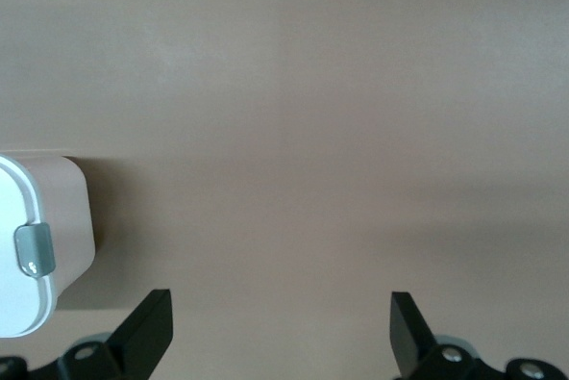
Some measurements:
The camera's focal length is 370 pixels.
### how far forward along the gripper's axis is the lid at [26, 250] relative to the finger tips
about 27.1 cm

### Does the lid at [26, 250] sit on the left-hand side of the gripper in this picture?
yes

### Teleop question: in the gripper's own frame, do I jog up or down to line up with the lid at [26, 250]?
down

